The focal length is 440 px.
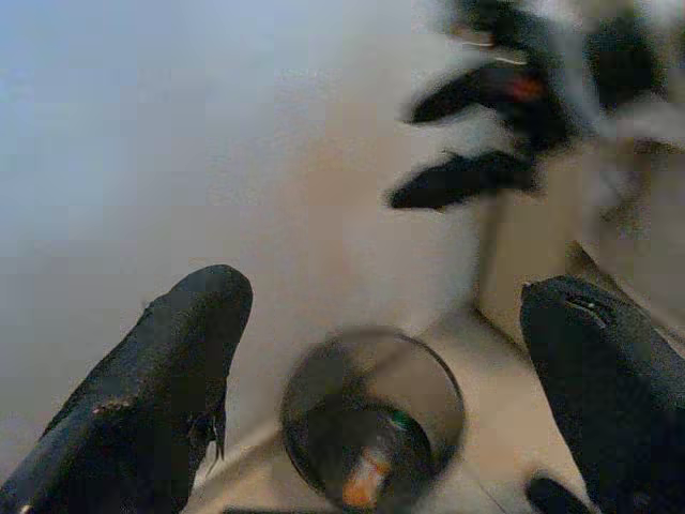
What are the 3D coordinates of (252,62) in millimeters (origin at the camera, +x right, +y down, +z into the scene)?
(-84, -172, 386)

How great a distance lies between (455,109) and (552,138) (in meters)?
0.059

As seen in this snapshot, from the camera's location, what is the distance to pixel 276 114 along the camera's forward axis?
17.17 inches

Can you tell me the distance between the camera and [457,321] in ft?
3.123

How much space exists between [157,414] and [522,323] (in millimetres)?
81

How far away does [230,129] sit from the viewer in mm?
414

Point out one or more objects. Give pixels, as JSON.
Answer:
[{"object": "bin", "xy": [373, 422]}]

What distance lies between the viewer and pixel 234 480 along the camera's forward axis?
0.782 metres

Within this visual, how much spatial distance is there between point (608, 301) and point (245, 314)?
0.076m

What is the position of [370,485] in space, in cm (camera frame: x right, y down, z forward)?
(4.2, 38.8, 73.4)

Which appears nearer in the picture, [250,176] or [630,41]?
[630,41]

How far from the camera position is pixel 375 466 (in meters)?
0.750

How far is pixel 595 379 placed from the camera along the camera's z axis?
0.075 meters

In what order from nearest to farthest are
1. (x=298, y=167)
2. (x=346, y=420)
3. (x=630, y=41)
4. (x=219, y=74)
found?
(x=630, y=41)
(x=219, y=74)
(x=298, y=167)
(x=346, y=420)

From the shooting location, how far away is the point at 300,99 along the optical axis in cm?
44.1

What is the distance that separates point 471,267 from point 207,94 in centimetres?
68.3

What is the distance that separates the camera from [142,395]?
61 mm

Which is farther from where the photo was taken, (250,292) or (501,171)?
(501,171)
